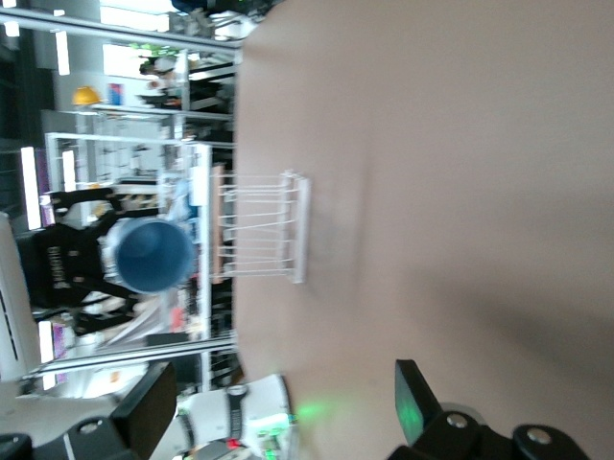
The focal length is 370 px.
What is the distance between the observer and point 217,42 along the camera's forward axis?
1277mm

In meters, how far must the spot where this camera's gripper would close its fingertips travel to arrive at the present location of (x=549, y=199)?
0.25

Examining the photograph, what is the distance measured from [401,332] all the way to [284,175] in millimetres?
531

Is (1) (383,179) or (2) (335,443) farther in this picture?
(2) (335,443)

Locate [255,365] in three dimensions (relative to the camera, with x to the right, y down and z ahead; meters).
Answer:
(-0.189, 0.472, 1.302)

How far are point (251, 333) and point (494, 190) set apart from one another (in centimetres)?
113.8

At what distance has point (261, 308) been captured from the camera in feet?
3.93

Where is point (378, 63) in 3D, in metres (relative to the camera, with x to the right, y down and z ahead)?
(0.096, -0.234, 0.514)

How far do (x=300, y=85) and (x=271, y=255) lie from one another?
45.3 cm

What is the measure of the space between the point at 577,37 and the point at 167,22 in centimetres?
141.9

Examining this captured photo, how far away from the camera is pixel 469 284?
37.3cm

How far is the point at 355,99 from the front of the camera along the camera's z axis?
578mm

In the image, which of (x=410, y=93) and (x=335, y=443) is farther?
(x=335, y=443)

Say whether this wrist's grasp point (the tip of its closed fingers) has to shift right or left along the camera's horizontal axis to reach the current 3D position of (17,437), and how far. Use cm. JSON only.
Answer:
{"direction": "left", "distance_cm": 6.8}

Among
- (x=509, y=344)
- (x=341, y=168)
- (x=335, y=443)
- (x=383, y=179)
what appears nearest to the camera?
(x=509, y=344)

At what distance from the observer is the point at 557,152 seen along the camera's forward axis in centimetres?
28.5

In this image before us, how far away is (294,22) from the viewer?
821mm

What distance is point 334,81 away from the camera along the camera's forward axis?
0.65 metres

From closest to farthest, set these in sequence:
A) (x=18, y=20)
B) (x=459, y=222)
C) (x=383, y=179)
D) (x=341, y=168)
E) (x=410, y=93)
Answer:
(x=459, y=222) → (x=410, y=93) → (x=383, y=179) → (x=341, y=168) → (x=18, y=20)

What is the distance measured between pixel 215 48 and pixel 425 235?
1163 millimetres

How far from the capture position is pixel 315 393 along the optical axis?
77.8 centimetres

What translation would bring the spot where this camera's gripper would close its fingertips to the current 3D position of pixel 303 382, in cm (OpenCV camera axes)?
(-0.2, 28.6, 68.2)

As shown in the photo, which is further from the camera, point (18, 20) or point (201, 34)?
point (201, 34)

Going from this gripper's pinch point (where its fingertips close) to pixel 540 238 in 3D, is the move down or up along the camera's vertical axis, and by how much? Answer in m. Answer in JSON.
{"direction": "up", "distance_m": 0.054}

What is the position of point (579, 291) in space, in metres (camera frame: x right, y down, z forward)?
(0.201, 0.045, 0.273)

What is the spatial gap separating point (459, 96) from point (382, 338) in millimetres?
334

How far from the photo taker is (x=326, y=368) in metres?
0.72
